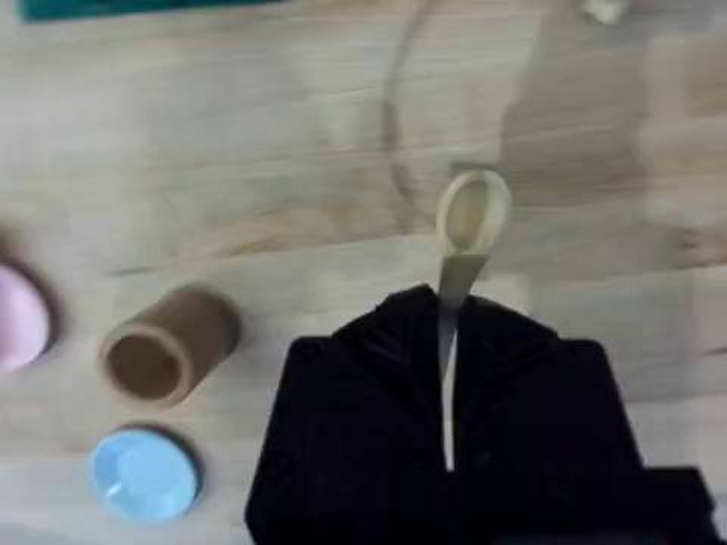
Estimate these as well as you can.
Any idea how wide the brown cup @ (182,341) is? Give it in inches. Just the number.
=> 2.1
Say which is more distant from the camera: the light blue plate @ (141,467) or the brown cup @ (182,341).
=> light blue plate
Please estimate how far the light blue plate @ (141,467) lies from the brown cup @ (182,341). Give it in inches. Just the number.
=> 6.1
